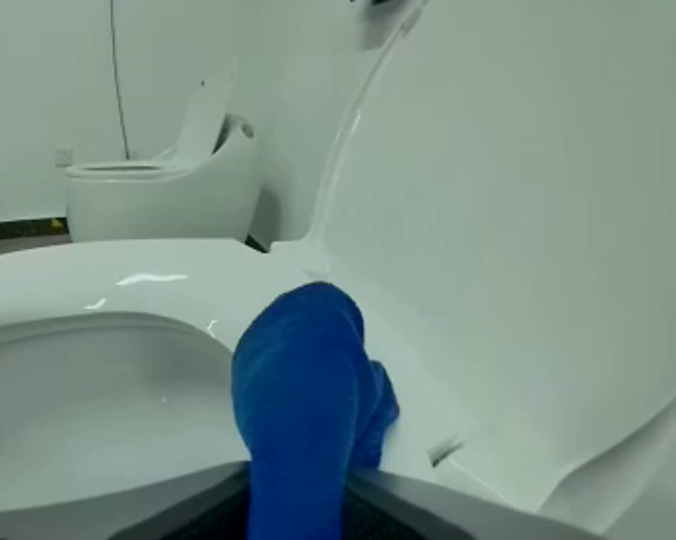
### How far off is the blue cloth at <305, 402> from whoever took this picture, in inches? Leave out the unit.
3

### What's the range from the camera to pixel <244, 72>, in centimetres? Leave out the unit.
151

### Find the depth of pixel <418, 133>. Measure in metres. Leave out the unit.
0.27

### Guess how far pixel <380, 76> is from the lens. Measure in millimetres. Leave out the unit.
309

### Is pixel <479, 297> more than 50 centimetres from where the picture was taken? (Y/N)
N

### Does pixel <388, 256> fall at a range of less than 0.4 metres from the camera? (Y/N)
Y

